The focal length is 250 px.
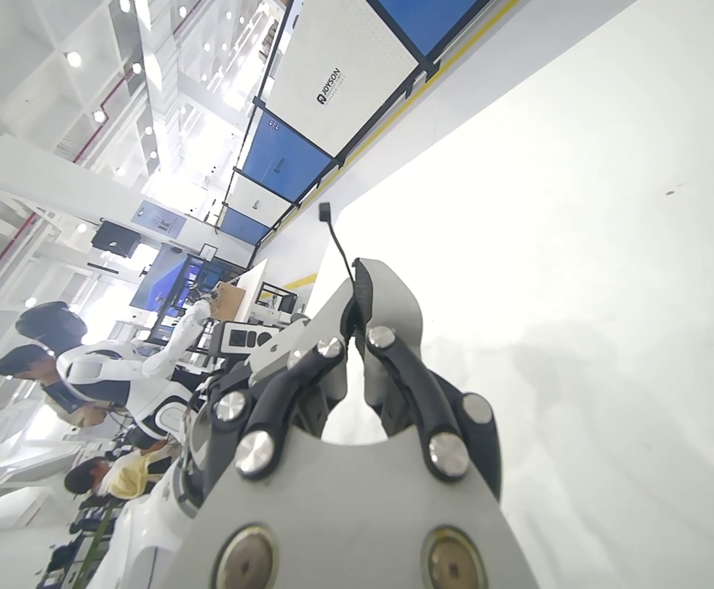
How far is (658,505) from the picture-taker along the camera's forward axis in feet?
0.41

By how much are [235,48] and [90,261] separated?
3.90 meters

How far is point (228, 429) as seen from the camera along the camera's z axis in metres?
0.07

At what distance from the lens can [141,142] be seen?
4134 mm

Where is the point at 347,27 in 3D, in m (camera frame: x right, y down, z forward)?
(-0.209, -1.817, 1.817)

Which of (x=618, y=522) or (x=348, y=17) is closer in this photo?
(x=618, y=522)

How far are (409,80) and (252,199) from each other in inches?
111.94

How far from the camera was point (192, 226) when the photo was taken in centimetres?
397.8

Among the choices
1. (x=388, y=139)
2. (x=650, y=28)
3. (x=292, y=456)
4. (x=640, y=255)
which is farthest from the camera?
(x=388, y=139)

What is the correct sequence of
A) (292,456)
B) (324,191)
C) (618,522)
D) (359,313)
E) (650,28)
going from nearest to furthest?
(292,456) < (359,313) < (618,522) < (650,28) < (324,191)

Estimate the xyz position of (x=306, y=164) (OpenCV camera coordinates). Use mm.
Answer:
(-853, -1351, 3017)

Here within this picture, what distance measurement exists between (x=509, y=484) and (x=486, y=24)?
244.4 centimetres

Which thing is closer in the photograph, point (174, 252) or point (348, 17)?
point (348, 17)

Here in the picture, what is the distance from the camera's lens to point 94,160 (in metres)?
3.63

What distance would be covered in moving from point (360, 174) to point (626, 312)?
98.98 inches

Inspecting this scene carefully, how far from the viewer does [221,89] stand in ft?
13.51

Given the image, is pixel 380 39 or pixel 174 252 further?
pixel 174 252

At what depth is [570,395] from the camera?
16.8 cm

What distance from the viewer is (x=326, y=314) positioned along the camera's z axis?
104 mm

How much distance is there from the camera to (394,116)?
230.5cm

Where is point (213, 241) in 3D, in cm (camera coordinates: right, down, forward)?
(-272.3, -56.9, 415.1)

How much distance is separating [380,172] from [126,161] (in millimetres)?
4587

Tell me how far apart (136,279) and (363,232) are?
4880mm
